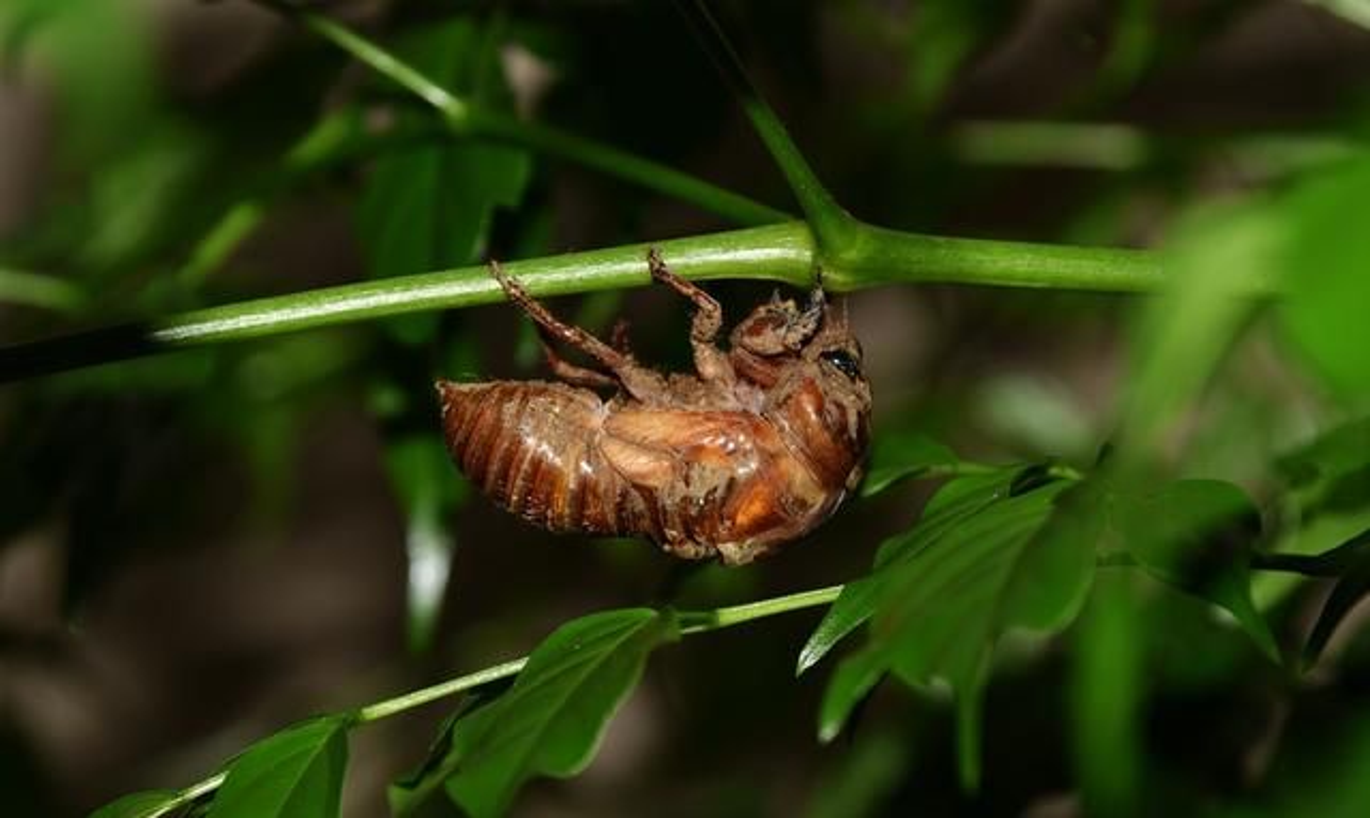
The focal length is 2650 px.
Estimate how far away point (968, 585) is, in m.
0.130
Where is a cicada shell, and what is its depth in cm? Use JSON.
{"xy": [677, 431], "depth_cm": 17.8}
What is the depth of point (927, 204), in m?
0.210
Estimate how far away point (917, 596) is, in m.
0.131
